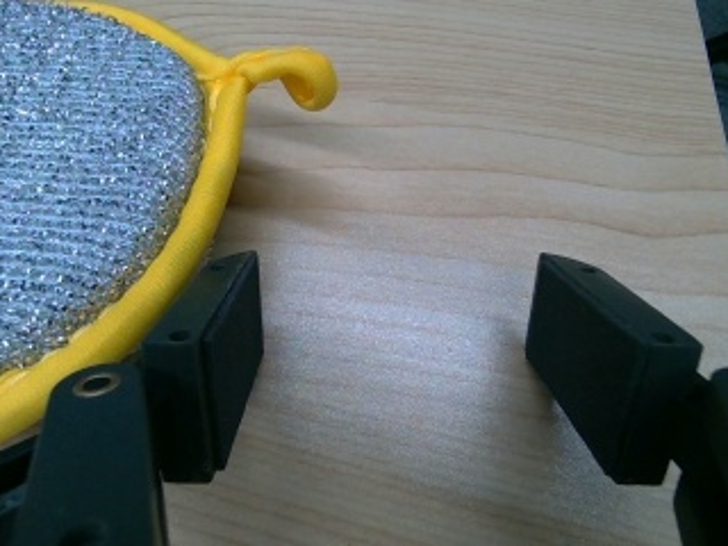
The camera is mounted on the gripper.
| the surface at (406, 428) z distance from camera | 103 millimeters |
| the surface at (226, 196) z-depth | 103 millimeters |
| the surface at (376, 303) z-depth | 116 millimeters |
